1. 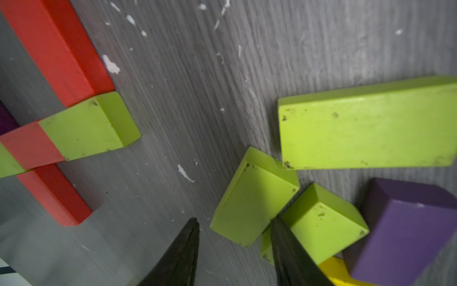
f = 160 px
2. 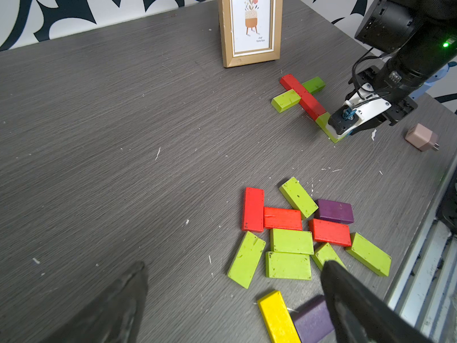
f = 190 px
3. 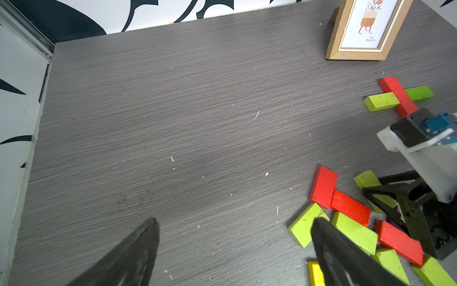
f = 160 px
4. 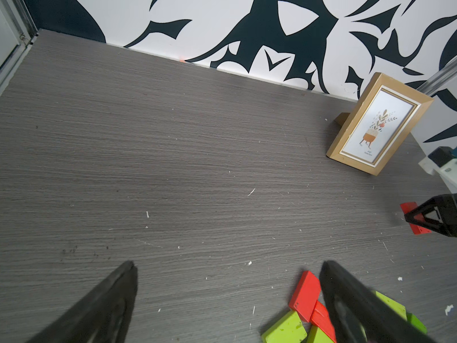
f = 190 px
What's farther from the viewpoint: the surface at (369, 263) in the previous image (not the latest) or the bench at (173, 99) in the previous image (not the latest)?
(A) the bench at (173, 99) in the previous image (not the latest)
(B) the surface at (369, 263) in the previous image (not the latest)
A
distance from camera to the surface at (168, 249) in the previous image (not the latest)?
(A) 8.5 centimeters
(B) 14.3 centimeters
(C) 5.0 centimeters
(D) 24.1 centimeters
D
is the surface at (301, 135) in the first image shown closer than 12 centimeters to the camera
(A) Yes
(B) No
A
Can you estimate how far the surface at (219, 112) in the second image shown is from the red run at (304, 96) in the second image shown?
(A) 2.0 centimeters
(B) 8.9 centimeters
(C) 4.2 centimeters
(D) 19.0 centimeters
D
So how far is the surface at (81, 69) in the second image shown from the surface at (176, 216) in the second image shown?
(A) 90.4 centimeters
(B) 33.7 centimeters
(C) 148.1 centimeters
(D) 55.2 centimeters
B
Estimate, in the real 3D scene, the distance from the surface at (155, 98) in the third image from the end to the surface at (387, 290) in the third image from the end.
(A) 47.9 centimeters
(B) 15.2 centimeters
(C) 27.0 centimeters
A
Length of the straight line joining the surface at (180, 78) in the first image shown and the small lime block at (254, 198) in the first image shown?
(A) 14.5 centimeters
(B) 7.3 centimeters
B
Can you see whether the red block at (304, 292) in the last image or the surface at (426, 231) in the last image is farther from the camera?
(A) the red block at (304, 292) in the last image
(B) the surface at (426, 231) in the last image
B
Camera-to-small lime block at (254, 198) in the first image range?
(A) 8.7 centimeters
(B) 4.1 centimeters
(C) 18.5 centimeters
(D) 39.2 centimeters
A
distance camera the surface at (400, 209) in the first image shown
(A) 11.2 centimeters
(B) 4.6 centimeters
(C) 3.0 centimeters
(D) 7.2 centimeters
D
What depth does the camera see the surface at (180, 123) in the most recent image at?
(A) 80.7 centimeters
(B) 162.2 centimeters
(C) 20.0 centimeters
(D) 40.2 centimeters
D
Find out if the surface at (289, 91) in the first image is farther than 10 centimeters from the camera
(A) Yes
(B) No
B
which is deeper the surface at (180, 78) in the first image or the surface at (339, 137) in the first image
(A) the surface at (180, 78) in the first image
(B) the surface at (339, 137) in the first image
A
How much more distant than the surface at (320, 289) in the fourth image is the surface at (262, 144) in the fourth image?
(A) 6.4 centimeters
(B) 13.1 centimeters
B
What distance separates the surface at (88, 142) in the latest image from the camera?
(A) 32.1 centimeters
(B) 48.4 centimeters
A
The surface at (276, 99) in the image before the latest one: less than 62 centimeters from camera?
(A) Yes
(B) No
A
